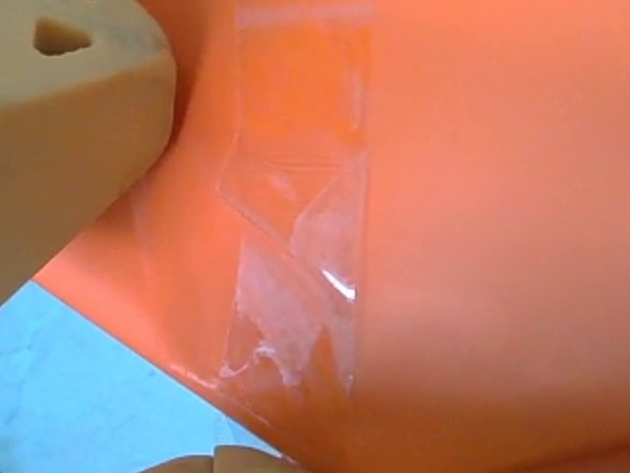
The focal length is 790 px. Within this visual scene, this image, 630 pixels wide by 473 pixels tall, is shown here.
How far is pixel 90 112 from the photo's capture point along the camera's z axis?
0.072 meters

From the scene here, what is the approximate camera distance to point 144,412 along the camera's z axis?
11.97 inches

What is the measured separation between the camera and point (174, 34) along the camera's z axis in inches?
3.43

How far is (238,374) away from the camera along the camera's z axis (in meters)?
0.088

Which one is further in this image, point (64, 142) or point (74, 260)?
point (74, 260)

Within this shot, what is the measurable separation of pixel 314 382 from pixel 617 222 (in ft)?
0.111

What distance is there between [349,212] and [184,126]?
0.090ft

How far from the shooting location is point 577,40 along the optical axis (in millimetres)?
60

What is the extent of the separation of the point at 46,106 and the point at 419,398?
4.1cm

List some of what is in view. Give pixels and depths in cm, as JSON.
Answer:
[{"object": "paper", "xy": [577, 90], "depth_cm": 6.0}, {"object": "tape", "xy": [300, 130], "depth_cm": 7.6}]

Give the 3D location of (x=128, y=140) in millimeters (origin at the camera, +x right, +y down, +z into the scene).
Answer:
(-20, -10, 81)

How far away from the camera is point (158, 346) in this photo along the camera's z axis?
9.6cm

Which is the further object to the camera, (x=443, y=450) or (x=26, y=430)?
(x=26, y=430)

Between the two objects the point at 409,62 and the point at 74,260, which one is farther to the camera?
the point at 74,260

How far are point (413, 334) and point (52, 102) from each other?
0.037 meters

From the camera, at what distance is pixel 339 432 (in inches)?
3.04

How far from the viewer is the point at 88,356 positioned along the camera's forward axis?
1.063 feet

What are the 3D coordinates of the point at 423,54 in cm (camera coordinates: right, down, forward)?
(0.9, -1.5, 6.7)
